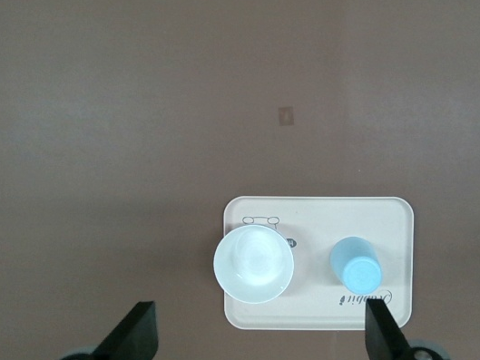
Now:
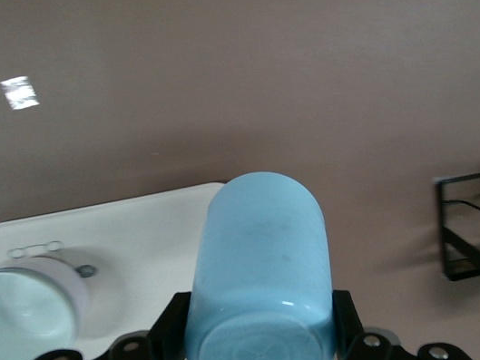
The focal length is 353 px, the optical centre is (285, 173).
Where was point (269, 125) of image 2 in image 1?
[437, 166]
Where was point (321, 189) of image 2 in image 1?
[464, 217]
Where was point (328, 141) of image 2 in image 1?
[475, 184]
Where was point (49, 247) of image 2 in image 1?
[270, 220]
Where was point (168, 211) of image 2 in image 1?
[357, 211]
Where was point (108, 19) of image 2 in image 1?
[353, 82]
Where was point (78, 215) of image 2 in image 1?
[296, 201]
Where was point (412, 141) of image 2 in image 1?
out of view
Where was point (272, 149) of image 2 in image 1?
[436, 182]
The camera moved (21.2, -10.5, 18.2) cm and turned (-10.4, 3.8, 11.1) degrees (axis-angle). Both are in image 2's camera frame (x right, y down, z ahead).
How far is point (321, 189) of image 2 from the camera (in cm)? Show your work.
In image 1: (464, 217)
Lens distortion: small
Without the rotation = (464, 217) rotated by (10.4, -3.8, -11.1) degrees = (435, 121)
Parallax in x = 435 − 321 = 114 px
Pixels from centre = 435 − 285 = 150 px
Depth = (focal length × move right − pixels from centre × move ahead) ÷ parallax = (353 × 21.2 − 150 × 18.2) ÷ 114 = (7483.6 − 2730) ÷ 114 = 4753.6 ÷ 114 = 41.7 cm
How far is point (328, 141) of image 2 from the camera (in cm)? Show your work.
In image 1: (475, 184)
Lens distortion: small
Without the rotation = (475, 184) rotated by (10.4, -3.8, -11.1) degrees = (442, 86)
Parallax in x = 442 − 328 = 114 px
Pixels from centre = 442 − 285 = 157 px
Depth = (focal length × move right − pixels from centre × move ahead) ÷ parallax = (353 × 21.2 − 157 × 18.2) ÷ 114 = (7483.6 − 2857.4) ÷ 114 = 4626.2 ÷ 114 = 40.6 cm
